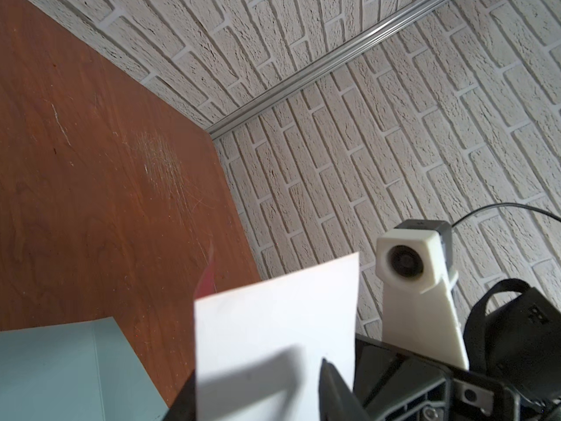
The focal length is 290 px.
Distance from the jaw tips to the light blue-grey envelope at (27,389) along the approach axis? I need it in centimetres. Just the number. 8.3
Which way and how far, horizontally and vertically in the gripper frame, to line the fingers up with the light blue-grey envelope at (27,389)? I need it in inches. left by 7.0, down by 4.9
